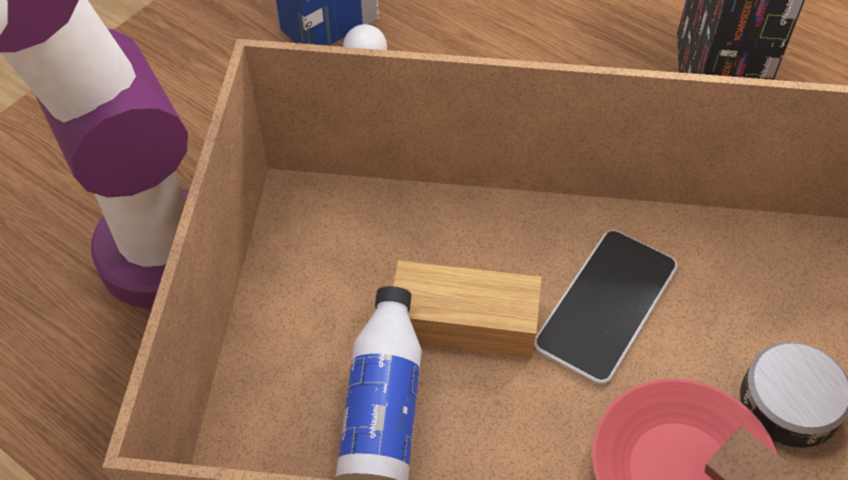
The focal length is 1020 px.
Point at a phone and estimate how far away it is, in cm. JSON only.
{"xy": [605, 307], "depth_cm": 91.3}
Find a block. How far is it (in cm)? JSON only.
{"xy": [471, 307], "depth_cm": 87.4}
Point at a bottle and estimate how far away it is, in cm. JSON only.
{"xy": [381, 393], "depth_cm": 79.4}
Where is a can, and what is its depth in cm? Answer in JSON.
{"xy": [796, 394], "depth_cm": 83.2}
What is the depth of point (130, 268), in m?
0.911
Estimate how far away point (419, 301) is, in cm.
87.8
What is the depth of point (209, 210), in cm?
82.3
